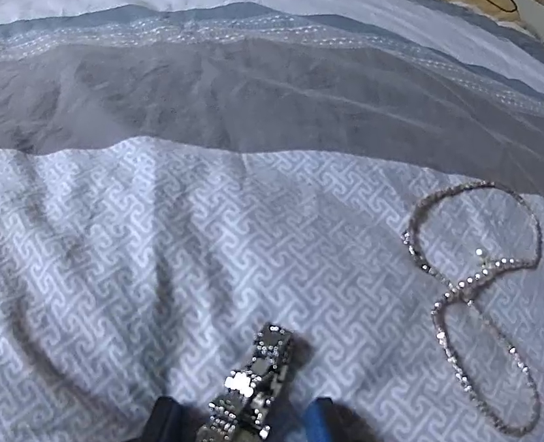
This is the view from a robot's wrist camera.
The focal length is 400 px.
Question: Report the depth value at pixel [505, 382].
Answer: 11.7 cm.

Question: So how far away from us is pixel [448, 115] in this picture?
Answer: 25.2 cm.

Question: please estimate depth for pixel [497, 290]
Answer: 14.9 cm.

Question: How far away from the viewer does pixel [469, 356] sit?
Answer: 12.2 cm.

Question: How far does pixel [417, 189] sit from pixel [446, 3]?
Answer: 90.3 cm.

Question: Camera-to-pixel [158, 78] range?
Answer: 23.1 cm.

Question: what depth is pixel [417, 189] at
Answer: 18.4 cm.

